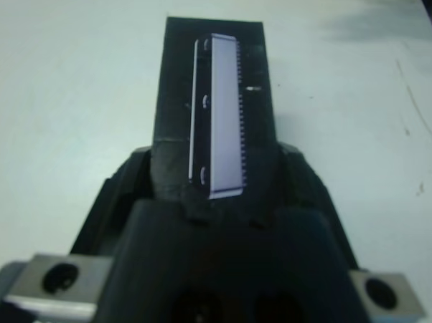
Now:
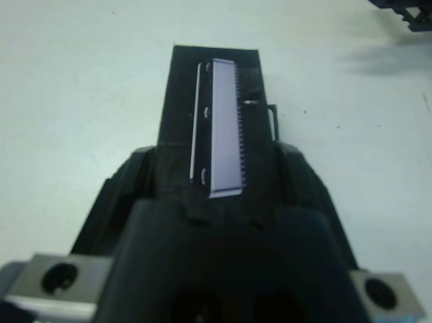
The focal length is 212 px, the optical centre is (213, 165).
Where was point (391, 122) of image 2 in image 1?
[363, 90]
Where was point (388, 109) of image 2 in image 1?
[361, 77]
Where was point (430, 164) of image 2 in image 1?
[403, 127]
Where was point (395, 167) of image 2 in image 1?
[367, 131]
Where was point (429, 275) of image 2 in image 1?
[402, 232]
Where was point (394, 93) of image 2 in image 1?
[367, 61]
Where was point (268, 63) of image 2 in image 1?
hidden
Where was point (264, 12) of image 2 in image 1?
out of view
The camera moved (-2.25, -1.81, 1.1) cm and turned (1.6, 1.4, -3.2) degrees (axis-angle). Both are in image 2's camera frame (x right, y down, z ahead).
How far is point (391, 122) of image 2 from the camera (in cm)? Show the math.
Same point in image 1: (363, 90)
Lens distortion: small
Without the rotation = (363, 90) rotated by (-1.6, -1.4, 3.2) degrees = (358, 106)
Shift in x = 358 - 391 = -33 px
Pixels from centre = 358 - 213 = 145 px
Depth = (focal length · move right - pixels from centre · move ahead) / shift = (212 · (-2.25) - 145 · 1.1) / (-33) = (-477 - 159.5) / (-33) = -636.5 / (-33) = 19.3 cm
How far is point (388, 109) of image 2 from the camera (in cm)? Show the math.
Same point in image 1: (361, 77)
Lens distortion: small
Without the rotation = (361, 77) rotated by (-1.6, -1.4, 3.2) degrees = (356, 93)
Shift in x = 356 - 388 = -32 px
Pixels from centre = 356 - 213 = 143 px
Depth = (focal length · move right - pixels from centre · move ahead) / shift = (212 · (-2.25) - 143 · 1.1) / (-32) = (-477 - 157.3) / (-32) = -634.3 / (-32) = 19.8 cm
